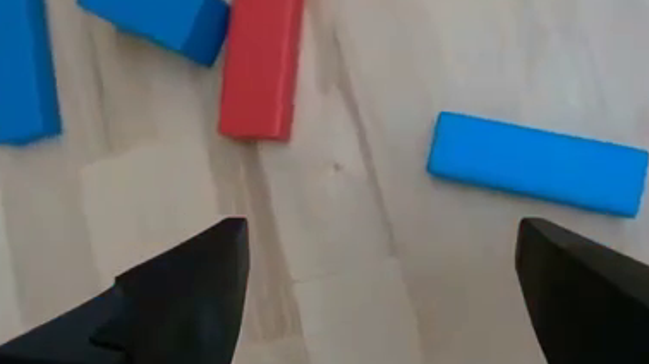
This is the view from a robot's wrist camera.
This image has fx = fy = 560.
distance from camera to point <45, 12> in m? A rough figure will do. Number only.
=> 0.28
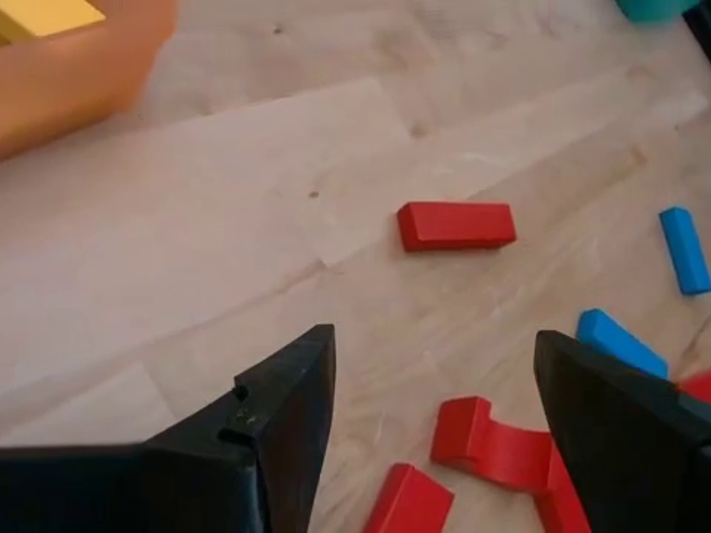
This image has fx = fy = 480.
distance from camera to point <177, 507> in m? A rough figure will do. Number only.
=> 0.04
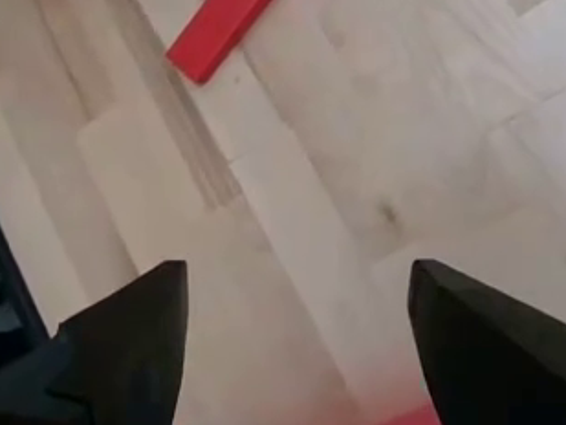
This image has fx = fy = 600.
distance from camera to point <257, 359> in m? A rough figure will do. Number only.
=> 0.38
